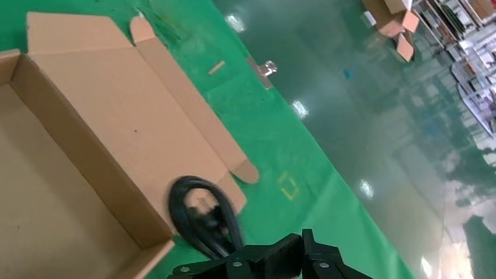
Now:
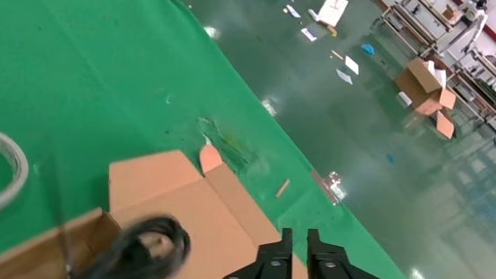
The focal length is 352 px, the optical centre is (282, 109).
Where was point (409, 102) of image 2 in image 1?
[374, 22]
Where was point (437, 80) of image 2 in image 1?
[403, 2]
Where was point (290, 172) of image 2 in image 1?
[225, 54]
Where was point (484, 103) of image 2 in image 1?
[447, 30]
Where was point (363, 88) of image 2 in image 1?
[330, 5]
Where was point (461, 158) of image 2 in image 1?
[418, 83]
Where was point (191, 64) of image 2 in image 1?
out of view
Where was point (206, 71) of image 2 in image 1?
out of view
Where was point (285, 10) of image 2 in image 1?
out of view
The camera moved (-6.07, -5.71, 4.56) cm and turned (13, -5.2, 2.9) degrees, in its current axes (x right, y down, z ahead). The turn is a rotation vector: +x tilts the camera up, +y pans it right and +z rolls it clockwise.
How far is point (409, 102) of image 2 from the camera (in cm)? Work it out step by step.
Same point in image 1: (374, 22)
Lens distortion: small
Without the rotation = (374, 22) rotated by (-13, 5.2, -2.9) degrees = (403, 97)
Shift in x = 403 − 409 = -6 px, too small to triangulate
Estimated depth ≈ 398.5 cm
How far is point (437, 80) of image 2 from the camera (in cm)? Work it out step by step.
Same point in image 1: (403, 2)
Lens distortion: small
Without the rotation = (403, 2) rotated by (-13, 5.2, -2.9) degrees = (430, 76)
Shift in x = 430 − 437 = -7 px, too small to triangulate
Estimated depth ≈ 366.0 cm
